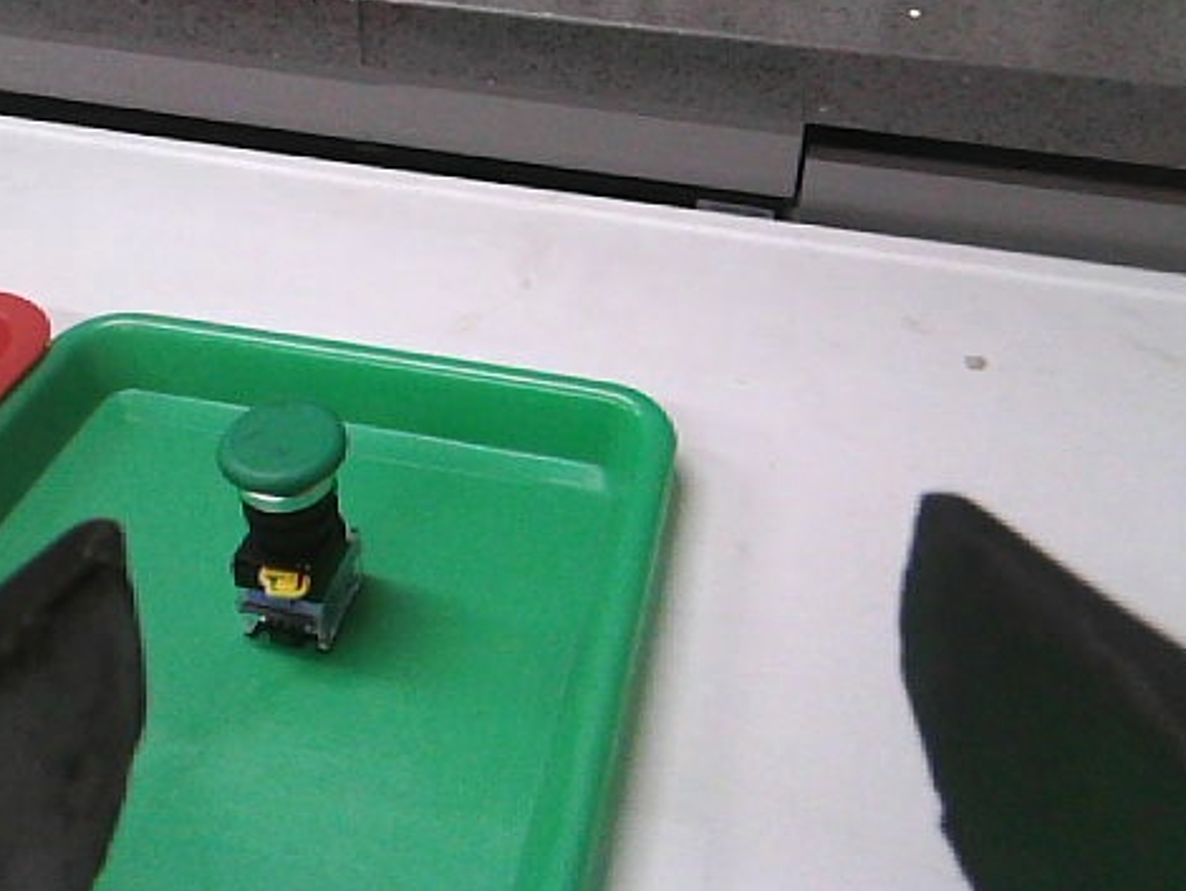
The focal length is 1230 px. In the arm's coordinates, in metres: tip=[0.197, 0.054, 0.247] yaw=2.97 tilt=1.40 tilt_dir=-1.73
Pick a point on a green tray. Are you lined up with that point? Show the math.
Green tray: pixel (435, 755)
Spot straight below the gripper: below the image
Error right in the image ≈ -0.048 m
Error up in the image ≈ 0.163 m
Image right, in the arm's axes = (cos(yaw), sin(yaw)) = (cos(2.97), sin(2.97)) = (-0.985, 0.171)
Image up, in the arm's axes = (-sin(yaw), cos(yaw)) = (-0.171, -0.985)
Move = error right × image right + error up × image up = -0.048 × (-0.985, 0.171) + 0.163 × (-0.171, -0.985) = (0.019, -0.169) m
New position = tip + move = (0.197, 0.054) + (0.019, -0.169) = (0.216, -0.115) m
Distance to move = √(0.019² + (-0.169)²) = 0.170 m
Lined up (within 0.02 m)? 0.170 ≥ 0.02, so no
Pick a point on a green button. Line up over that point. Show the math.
Green button: pixel (278, 448)
Spot straight below the gripper: below the image
Error right in the image ≈ -0.086 m
Error up in the image ≈ 0.210 m
Image right, in the arm's axes = (cos(yaw), sin(yaw)) = (cos(2.97), sin(2.97)) = (-0.985, 0.171)
Image up, in the arm's axes = (-sin(yaw), cos(yaw)) = (-0.171, -0.985)
Move = error right × image right + error up × image up = -0.086 × (-0.985, 0.171) + 0.210 × (-0.171, -0.985) = (0.049, -0.222) m
New position = tip + move = (0.197, 0.054) + (0.049, -0.222) = (0.246, -0.168) m
Distance to move = √(0.049² + (-0.222)²) = 0.227 m
Lined up before moving (within 0.02 m)? 0.227 ≥ 0.02, so no
